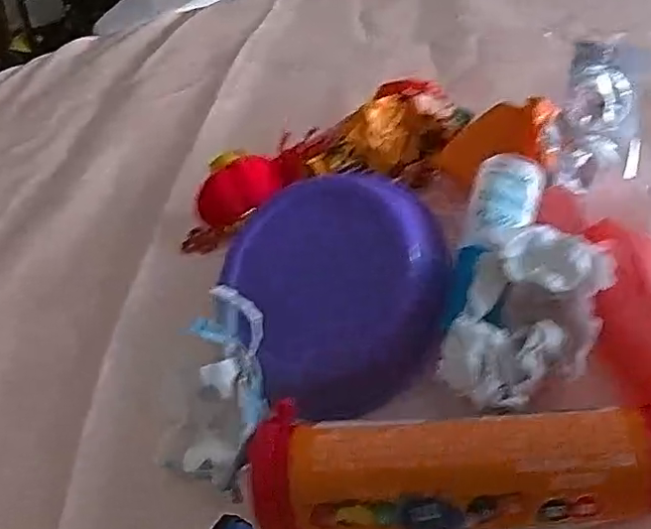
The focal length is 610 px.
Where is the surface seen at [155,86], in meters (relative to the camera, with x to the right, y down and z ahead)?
(-0.115, -0.114, 0.376)

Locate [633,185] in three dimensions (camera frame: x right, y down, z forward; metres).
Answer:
(0.115, -0.033, 0.211)

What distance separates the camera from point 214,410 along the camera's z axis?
16.7cm

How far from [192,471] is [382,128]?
0.429 feet

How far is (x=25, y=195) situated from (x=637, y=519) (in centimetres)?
33.2

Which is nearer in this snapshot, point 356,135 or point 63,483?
point 63,483

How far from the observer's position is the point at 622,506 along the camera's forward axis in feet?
0.379

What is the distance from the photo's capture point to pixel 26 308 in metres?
0.243

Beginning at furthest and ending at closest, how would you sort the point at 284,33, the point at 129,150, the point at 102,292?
the point at 284,33
the point at 129,150
the point at 102,292

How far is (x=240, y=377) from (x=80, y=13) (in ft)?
6.713

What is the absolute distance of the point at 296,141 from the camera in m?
0.283

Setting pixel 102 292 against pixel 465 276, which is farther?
pixel 102 292

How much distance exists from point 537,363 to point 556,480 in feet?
0.096

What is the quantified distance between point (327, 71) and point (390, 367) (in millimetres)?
226

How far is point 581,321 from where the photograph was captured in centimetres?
13.8

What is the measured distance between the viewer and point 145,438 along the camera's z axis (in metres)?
0.179

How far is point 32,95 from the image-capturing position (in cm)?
44.9

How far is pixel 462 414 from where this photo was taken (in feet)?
0.529

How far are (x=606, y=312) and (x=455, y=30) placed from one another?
0.861 feet

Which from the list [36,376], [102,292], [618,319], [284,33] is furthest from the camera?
[284,33]

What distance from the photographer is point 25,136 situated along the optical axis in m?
0.385

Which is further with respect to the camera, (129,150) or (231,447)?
(129,150)

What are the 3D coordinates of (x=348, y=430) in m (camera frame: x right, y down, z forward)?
(0.005, 0.037, 0.136)
